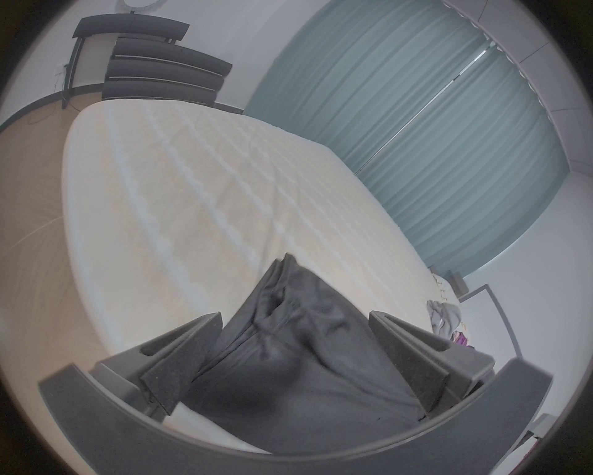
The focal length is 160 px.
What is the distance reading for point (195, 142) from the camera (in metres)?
0.235

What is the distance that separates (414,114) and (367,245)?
5.187 ft

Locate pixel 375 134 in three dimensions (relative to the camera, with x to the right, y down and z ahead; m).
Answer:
(0.769, -0.995, 1.291)

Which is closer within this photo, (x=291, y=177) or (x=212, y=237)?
(x=212, y=237)

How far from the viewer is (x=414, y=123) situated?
1070mm

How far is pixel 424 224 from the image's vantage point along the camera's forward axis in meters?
1.358

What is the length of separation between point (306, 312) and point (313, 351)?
43 millimetres

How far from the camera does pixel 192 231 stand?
15.4cm

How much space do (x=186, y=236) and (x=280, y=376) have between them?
161mm

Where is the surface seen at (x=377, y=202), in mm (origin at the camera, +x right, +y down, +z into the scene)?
(617, -272, 1129)

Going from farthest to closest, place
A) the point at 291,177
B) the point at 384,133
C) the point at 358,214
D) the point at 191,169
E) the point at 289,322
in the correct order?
1. the point at 384,133
2. the point at 358,214
3. the point at 291,177
4. the point at 191,169
5. the point at 289,322

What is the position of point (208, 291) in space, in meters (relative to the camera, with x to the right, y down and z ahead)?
(-0.082, 0.050, 0.134)

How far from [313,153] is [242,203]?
2.117 ft

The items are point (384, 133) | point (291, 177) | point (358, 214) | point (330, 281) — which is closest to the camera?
point (330, 281)

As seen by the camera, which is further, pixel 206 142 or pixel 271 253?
pixel 206 142

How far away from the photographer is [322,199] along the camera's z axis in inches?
16.50

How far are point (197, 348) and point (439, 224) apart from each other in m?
1.947

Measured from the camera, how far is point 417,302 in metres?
0.479

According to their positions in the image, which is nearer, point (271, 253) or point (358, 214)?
point (271, 253)

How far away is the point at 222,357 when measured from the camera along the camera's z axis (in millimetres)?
103

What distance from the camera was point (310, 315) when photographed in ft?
0.577

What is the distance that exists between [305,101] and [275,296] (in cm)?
206.9

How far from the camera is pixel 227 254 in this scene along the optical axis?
0.168m
